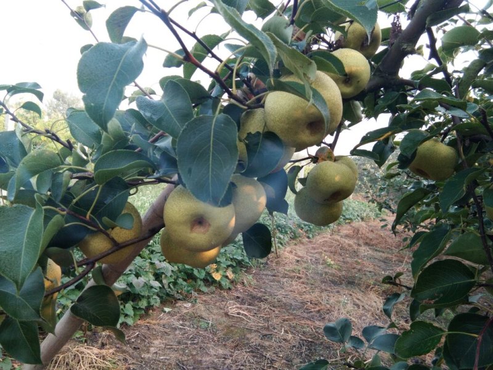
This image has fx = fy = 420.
Prompt: Tell me how long the pear cluster near (x=208, y=222) is, end to end. (in m) Round it. Number only.
Response: 0.13

Prompt: How wide is the pear near (x=303, y=113) from the gripper's point of view (m)? Round it. Number only.
Response: 0.08

